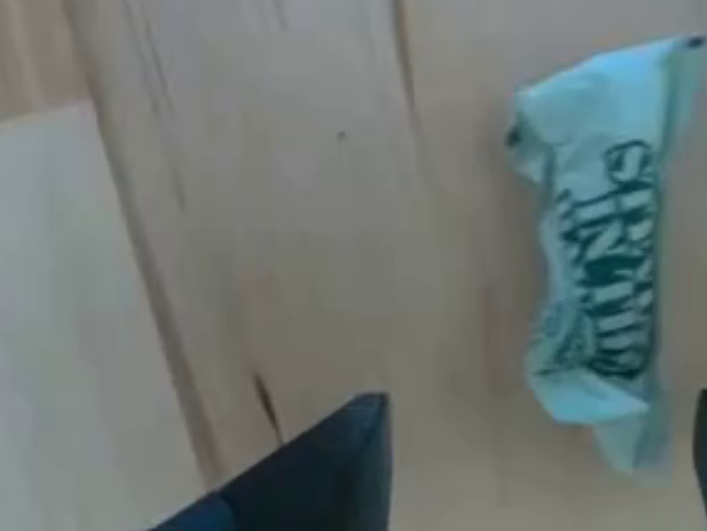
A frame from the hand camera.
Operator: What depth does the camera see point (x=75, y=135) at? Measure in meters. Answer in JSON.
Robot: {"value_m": 0.123}
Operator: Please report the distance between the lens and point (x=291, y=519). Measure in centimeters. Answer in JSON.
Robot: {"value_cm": 7.1}
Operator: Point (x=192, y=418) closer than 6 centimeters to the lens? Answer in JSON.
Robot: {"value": false}
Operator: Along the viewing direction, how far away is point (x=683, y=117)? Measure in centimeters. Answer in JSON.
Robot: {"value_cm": 10.0}
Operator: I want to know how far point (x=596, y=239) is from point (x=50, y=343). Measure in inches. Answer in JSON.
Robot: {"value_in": 3.2}
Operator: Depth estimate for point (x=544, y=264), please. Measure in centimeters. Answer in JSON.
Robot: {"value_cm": 11.0}
